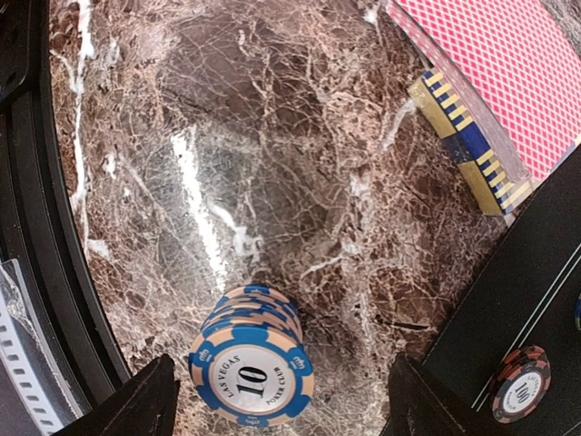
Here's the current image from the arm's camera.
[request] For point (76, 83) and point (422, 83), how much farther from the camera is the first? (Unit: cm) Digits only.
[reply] 2.9
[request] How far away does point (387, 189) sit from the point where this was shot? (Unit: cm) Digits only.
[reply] 12.4
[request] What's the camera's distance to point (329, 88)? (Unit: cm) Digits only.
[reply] 12.3
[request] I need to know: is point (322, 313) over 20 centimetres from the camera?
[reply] no
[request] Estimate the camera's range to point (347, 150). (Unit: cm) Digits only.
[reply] 12.4
